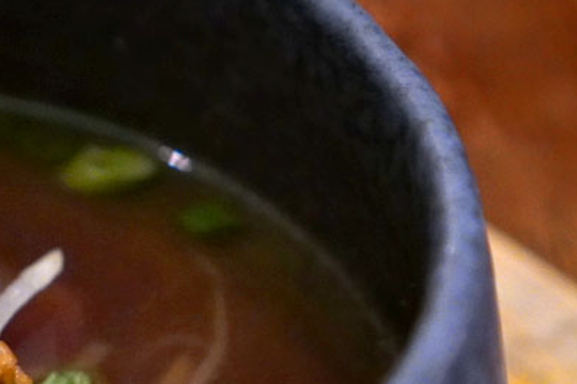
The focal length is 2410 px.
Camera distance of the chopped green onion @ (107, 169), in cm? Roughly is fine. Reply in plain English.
Maybe 31 cm.
